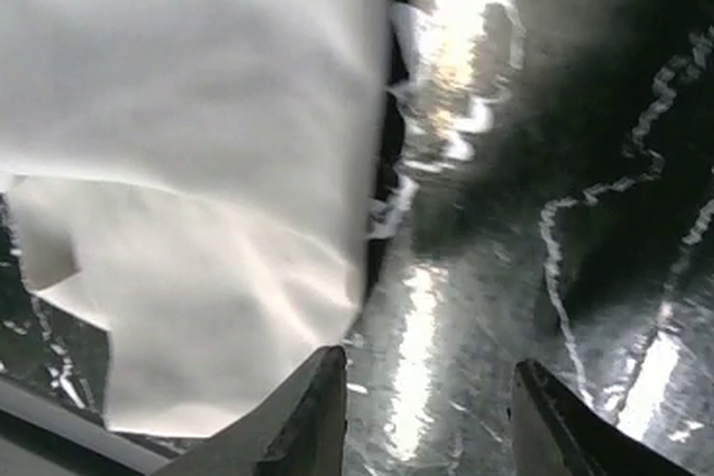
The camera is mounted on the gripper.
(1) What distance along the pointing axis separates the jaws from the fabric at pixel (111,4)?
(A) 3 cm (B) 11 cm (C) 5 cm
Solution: C
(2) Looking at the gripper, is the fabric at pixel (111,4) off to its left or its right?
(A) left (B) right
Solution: A
